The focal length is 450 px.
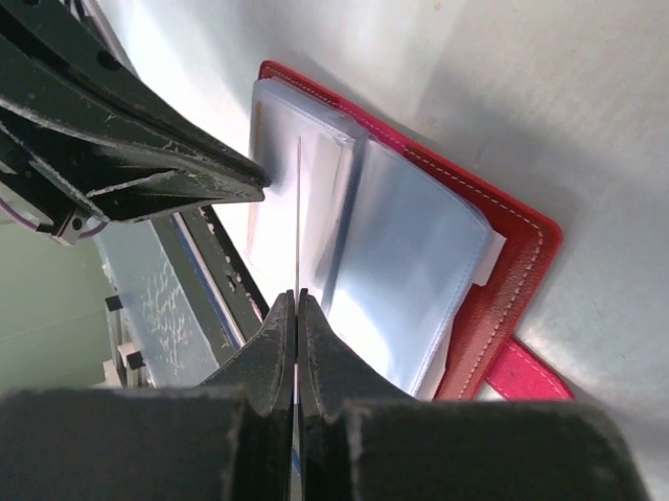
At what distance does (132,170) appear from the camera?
0.19 meters

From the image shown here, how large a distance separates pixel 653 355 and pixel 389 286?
8.1 centimetres

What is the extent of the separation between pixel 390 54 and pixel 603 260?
0.304 feet

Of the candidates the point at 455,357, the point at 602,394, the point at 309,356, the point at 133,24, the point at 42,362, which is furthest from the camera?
the point at 42,362

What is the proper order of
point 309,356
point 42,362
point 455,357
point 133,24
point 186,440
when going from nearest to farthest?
point 186,440, point 309,356, point 455,357, point 133,24, point 42,362

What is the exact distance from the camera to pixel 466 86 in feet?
0.45

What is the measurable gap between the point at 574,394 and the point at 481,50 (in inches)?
3.98

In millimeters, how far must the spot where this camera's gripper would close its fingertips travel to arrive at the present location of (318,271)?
51

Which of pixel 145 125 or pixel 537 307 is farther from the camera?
pixel 145 125

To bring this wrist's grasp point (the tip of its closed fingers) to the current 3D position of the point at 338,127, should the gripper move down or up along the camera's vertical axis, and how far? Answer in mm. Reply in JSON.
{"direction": "up", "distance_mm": 62}

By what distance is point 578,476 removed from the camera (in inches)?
1.23

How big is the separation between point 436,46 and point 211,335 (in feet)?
1.04

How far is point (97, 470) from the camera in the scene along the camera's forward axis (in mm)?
29

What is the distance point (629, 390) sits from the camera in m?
0.12

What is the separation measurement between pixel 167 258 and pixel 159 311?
12.7 cm

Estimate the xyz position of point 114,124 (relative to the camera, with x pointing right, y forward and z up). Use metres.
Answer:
(-0.085, 0.167, 0.049)

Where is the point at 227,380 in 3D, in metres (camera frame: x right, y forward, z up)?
(-0.019, 0.079, -0.023)

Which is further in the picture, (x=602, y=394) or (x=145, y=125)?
(x=145, y=125)

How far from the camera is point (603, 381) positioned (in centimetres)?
12.6

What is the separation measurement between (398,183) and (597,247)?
6.2 centimetres

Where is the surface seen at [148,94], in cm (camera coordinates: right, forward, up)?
(-7.6, 17.9, 6.4)

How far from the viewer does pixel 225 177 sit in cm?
18.7

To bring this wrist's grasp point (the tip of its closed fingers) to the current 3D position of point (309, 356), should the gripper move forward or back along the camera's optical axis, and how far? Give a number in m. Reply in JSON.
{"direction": "back", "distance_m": 0.057}

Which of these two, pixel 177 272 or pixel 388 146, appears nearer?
pixel 388 146

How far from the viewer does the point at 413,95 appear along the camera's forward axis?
15.2 centimetres

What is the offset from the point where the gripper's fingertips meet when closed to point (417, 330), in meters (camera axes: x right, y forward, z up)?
(0.042, 0.014, -0.012)

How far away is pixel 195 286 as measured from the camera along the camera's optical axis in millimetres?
388
